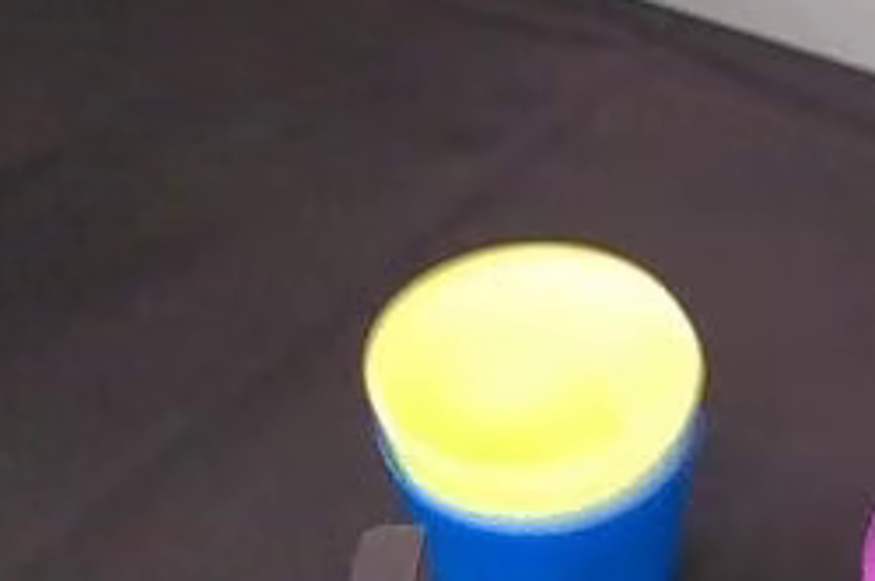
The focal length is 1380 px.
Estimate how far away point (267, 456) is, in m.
0.373
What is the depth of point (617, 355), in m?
0.273
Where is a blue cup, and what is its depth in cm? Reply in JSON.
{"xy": [533, 372], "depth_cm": 27.4}
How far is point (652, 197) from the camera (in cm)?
46.4
